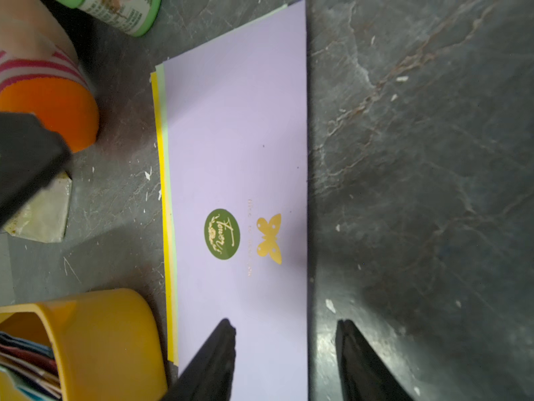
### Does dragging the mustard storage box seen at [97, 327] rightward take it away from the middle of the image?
No

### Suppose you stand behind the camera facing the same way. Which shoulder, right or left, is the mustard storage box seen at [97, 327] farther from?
Right

